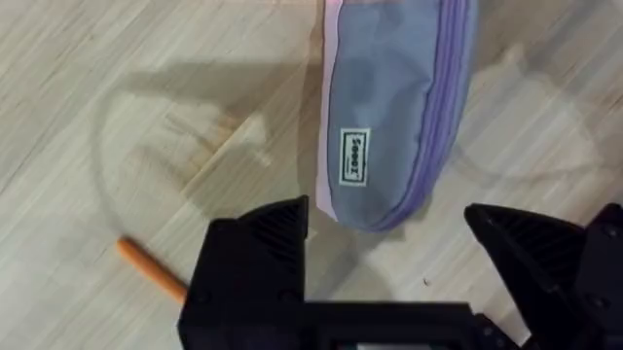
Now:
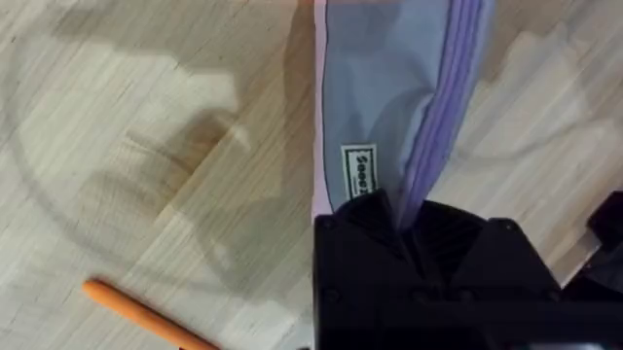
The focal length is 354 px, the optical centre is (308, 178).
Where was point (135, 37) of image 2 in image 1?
[180, 39]
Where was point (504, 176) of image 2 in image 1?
[496, 178]
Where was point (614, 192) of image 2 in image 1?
[609, 203]
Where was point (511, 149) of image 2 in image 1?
[501, 153]
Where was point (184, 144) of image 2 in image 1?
[210, 127]
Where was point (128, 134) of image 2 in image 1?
[168, 116]
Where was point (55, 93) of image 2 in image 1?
[115, 80]
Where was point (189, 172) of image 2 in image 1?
[211, 151]
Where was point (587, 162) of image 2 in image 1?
[578, 171]
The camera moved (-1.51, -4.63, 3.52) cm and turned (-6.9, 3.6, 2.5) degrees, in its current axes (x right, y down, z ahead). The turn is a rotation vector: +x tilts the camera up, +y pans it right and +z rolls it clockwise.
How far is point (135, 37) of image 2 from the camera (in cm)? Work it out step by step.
In image 1: (180, 39)
Lens distortion: small
Corrected for the turn = (180, 39) rotated by (6.9, -3.6, -2.5) degrees = (138, -11)
Parallax in y = -11 − 37 = -48 px
Pixels from centre = -11 − 178 = -189 px
Depth = (focal length × move down − pixels from centre × move ahead) ÷ parallax = (354 × (-4.63) − (-189) × 3.52) ÷ (-48) = (-1639.02 − (-665.28)) ÷ (-48) = -973.74 ÷ (-48) = 20.3 cm
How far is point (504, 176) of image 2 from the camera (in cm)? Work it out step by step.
In image 1: (496, 178)
Lens distortion: small
Corrected for the turn = (496, 178) rotated by (6.9, -3.6, -2.5) degrees = (469, 128)
Parallax in y = 128 − 176 = -48 px
Pixels from centre = 128 − 178 = -50 px
Depth = (focal length × move down − pixels from centre × move ahead) ÷ parallax = (354 × (-4.63) − (-50) × 3.52) ÷ (-48) = (-1639.02 − (-176)) ÷ (-48) = -1463.02 ÷ (-48) = 30.5 cm
